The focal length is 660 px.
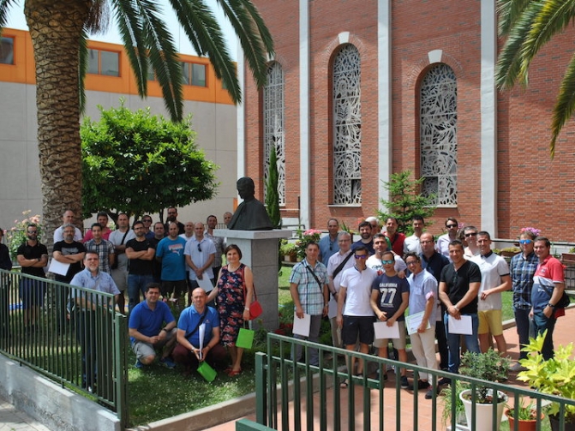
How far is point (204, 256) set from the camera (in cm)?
1094

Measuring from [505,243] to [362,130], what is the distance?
6.35m

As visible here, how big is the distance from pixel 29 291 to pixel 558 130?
7945mm

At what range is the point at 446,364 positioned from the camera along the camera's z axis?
8.20m

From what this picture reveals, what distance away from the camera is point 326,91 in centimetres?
2349

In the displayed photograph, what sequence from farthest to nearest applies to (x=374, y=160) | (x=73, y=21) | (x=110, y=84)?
(x=110, y=84) → (x=374, y=160) → (x=73, y=21)

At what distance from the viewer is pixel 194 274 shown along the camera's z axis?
10948mm

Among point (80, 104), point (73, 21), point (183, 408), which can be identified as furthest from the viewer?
point (80, 104)

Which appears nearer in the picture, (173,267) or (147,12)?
(173,267)

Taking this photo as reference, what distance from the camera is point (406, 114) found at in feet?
69.7

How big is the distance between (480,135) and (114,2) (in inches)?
454

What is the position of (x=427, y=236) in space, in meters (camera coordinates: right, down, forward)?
(1.69, 0.25, 8.01)

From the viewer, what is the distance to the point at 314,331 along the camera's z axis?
8490 mm

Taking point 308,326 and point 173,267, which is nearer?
point 308,326

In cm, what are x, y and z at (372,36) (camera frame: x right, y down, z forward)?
(284, -601, 2213)

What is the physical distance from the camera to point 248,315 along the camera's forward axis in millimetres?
8291

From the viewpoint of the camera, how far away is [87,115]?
2898cm

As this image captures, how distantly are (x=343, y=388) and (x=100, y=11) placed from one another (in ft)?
30.9

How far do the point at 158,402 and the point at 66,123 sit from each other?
19.7ft

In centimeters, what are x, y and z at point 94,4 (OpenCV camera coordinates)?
(-375, -410, 1276)

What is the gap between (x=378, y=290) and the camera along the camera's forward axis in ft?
25.6

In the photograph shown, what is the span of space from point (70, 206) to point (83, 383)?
5043 mm

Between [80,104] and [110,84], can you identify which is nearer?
[80,104]
